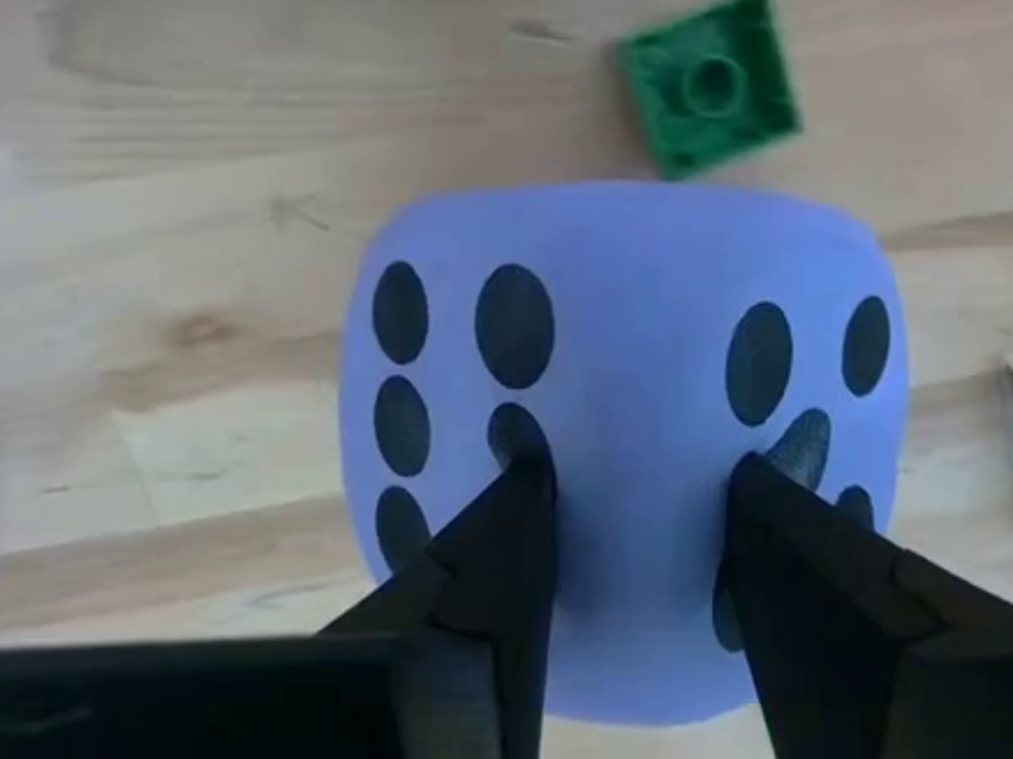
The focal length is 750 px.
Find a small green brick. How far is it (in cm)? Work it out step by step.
Pixel: (704, 63)
Endpoints: (639, 110), (783, 62)
Apparent size = √((783 − 639)² + (110 − 62)²) = 152 px
Actual size ≈ 3.2 cm
Depth = focal length × actual size / apparent size = 750 × 3.2 / 152 = 15.8 cm
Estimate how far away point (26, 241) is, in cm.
18.1
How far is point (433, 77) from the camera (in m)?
0.174
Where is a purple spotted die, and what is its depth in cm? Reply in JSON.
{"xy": [641, 329], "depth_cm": 9.2}
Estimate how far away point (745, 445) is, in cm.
9.8
